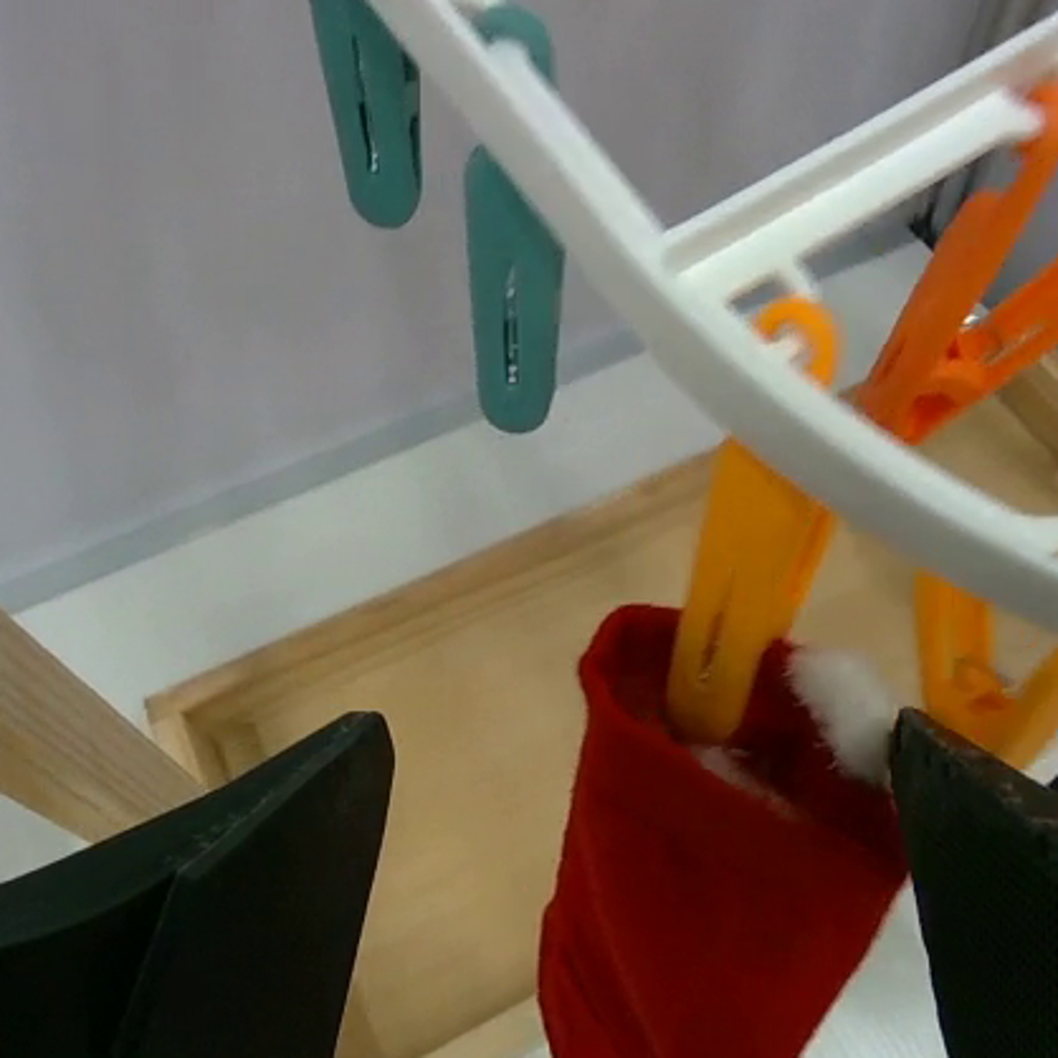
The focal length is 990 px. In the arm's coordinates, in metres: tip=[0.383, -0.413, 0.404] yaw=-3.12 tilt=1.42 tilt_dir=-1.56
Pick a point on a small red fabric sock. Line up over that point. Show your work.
Small red fabric sock: at (699, 937)
Going straight down, the gripper lands at: (629, 743)
Offset right in the picture ≈ 0.013 m
Offset up in the picture ≈ -0.020 m
Picture right, in the arm's axes = (cos(yaw), sin(yaw)) = (cos(-3.12), sin(-3.12)) = (-1.000, -0.022)
Picture up, in the arm's axes = (-sin(yaw), cos(yaw)) = (0.022, -1.000)
Move = offset right × picture right + offset up × picture up = 0.013 × (-1.000, -0.022) + (-0.020) × (0.022, -1.000) = (-0.013, 0.020) m
Goal = tip + move = (0.383, -0.413) + (-0.013, 0.020) = (0.370, -0.393) m
Length of the move = √((-0.013)² + 0.020²) = 0.024 m
Already lined up (within 0.02 m)? 0.024 ≥ 0.02, so no
